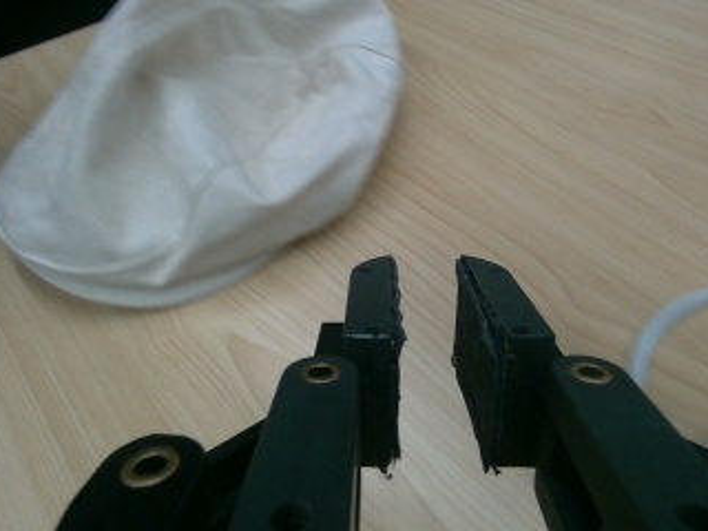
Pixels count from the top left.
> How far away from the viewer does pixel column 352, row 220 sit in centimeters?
roughly 25.9 centimeters
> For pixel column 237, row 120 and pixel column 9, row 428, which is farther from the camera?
pixel column 237, row 120
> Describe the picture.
A black two-jawed gripper points over a light wood-grain surface toward a crumpled white fabric cap, with part of a pale, curved, cable-like object at the right edge.
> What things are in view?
A white cap, black gripper jaws, a pale cable-like object, a wooden surface.
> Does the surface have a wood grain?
Yes, the surface has a light wood grain.
